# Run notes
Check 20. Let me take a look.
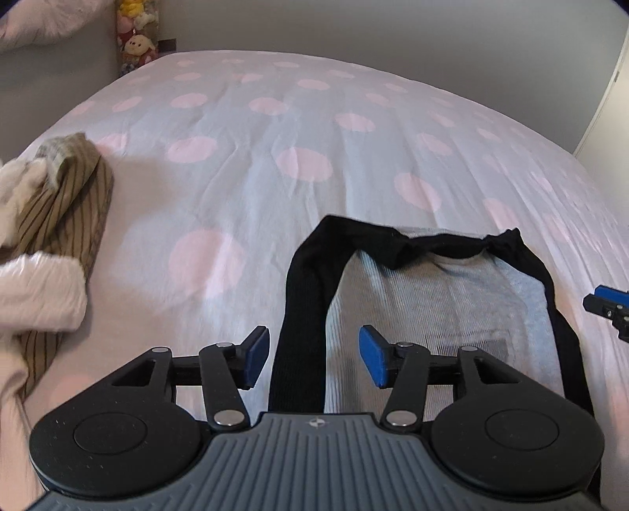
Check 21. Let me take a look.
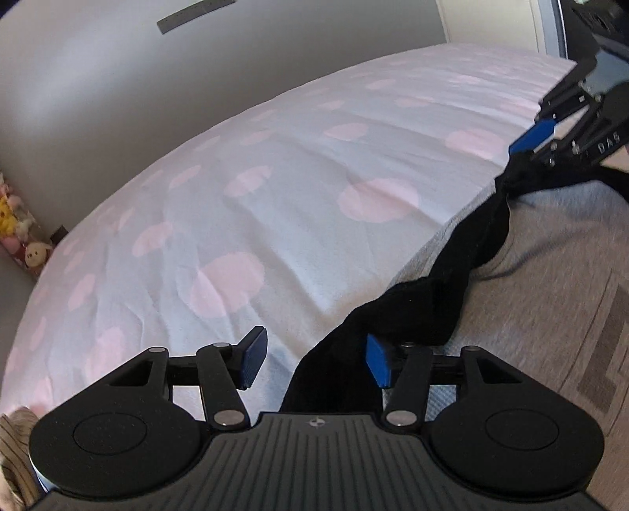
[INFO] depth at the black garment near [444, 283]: 14 cm.
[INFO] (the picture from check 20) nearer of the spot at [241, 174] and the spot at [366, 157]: The spot at [241, 174].
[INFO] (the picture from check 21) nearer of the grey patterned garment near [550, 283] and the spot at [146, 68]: The grey patterned garment near [550, 283].
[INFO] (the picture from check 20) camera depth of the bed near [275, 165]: 33 cm.
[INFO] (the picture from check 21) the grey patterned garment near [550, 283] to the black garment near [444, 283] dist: 8 cm.
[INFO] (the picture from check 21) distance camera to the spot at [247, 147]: 46 cm.
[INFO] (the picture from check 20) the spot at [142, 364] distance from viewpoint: 8 cm.
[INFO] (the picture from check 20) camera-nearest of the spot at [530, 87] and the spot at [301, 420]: The spot at [301, 420].
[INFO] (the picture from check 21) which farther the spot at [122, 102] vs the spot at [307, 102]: The spot at [122, 102].
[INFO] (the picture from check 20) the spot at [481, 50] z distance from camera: 112 cm.
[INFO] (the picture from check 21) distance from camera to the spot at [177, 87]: 116 cm.
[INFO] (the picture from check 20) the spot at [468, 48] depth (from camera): 114 cm.
